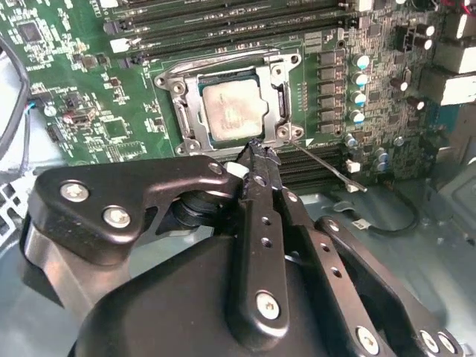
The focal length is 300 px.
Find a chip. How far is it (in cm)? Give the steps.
Pixel: (28, 31)
Edges: (21, 36), (38, 28)
Apparent size = sqrt((38 - 21)**2 + (36 - 28)**2) = 19 px
Actual size ~ 1.3 cm
Depth = focal length * actual size / apparent size = 300 * 1.3 / 19 = 20.5 cm
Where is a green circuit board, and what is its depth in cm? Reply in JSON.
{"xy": [105, 107], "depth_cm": 21.7}
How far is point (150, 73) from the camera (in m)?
0.205
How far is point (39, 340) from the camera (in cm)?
19.0
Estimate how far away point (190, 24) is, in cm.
18.6
